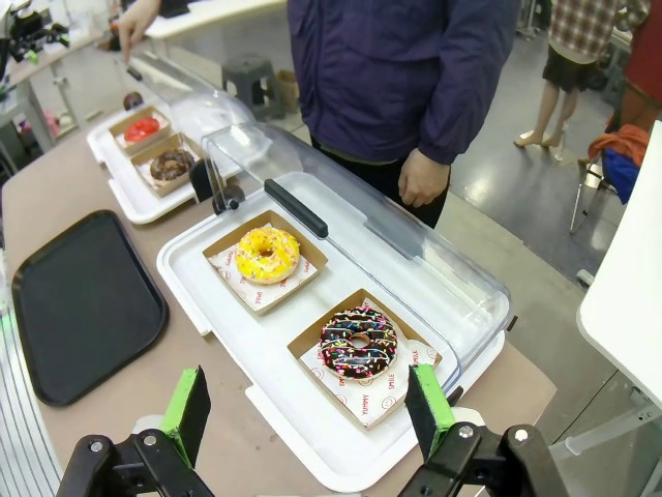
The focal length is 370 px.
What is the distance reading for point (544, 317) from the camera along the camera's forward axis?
1431mm

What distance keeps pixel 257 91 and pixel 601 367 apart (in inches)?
100.27

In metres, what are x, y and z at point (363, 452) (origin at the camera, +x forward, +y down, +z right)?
(0.385, 0.224, 0.036)

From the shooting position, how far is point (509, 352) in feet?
1.51

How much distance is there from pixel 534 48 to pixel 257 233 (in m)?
4.55

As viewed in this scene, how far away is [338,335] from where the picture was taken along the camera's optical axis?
0.44m

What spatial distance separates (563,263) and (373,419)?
164.3 centimetres

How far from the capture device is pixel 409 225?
16.08 inches

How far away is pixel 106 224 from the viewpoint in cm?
62.9

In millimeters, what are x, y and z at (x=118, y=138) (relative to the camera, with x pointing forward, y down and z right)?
(812, -298, -540)

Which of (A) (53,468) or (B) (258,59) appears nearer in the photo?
(A) (53,468)

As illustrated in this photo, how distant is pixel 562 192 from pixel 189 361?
2223 millimetres

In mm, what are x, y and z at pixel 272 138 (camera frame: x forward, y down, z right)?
(514, -168, -84)

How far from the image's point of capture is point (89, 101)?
2770mm

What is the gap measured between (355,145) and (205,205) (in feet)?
0.98

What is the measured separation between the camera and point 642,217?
61.6 centimetres

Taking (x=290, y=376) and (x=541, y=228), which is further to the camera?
(x=541, y=228)

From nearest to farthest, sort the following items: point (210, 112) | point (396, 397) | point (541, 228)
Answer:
point (396, 397) < point (210, 112) < point (541, 228)

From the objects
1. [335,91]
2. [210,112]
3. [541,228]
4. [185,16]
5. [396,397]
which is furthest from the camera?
[541,228]

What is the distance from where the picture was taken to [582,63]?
1474mm

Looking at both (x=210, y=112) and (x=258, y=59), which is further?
(x=258, y=59)

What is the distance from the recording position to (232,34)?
311.7cm

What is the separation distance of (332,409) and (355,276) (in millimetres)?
194
